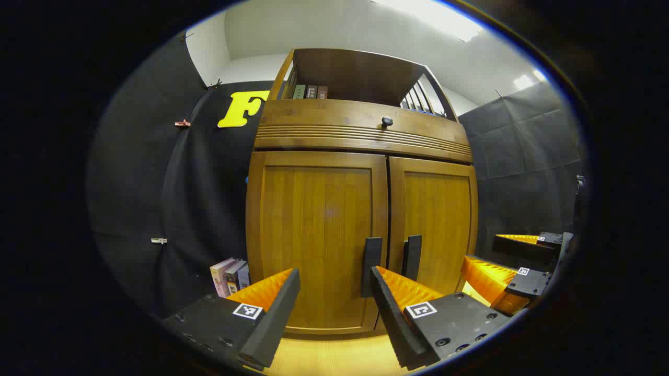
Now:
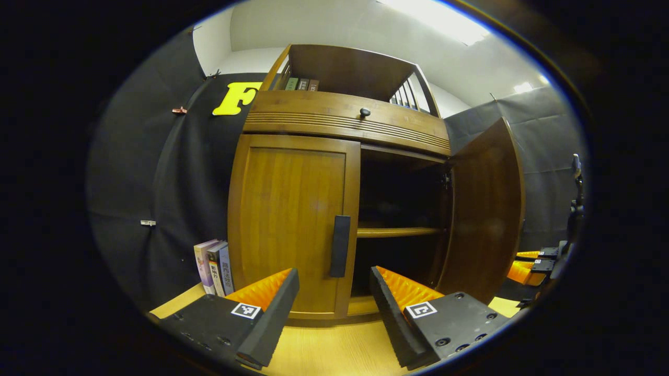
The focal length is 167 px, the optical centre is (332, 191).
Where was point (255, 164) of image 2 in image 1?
[272, 184]
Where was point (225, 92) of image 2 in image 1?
[228, 103]
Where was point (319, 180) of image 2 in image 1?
[344, 199]
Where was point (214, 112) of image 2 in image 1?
[219, 124]
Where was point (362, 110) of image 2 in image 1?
[384, 119]
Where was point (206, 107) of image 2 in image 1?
[210, 120]
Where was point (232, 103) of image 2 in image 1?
[238, 114]
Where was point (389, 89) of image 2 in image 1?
[399, 92]
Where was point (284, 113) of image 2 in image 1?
[298, 126]
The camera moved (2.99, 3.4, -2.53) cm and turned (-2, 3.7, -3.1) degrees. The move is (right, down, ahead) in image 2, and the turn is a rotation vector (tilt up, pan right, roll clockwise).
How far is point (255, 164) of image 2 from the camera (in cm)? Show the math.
Match in image 1: (272, 184)
Lens distortion: too large to triangulate
Depth by eye ≈ 33.2 cm
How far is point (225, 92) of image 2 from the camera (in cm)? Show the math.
Match in image 1: (228, 103)
Lens distortion: too large to triangulate
Depth by eye ≈ 70.2 cm
